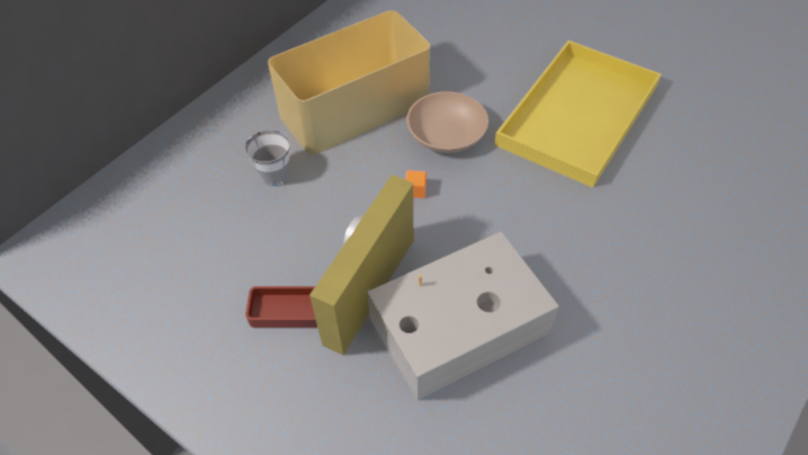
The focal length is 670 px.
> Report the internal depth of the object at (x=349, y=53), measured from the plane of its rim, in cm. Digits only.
10.9
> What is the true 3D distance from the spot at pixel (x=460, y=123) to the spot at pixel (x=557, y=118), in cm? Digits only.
16.1
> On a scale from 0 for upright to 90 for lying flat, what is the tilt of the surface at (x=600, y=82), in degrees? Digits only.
90
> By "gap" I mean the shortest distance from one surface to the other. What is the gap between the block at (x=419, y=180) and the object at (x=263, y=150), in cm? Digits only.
17.9
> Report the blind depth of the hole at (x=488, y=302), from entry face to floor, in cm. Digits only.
2.5
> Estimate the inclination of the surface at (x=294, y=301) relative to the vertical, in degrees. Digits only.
88
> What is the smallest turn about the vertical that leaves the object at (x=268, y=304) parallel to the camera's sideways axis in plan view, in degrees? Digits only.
0
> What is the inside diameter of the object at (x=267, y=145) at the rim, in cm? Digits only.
6.5
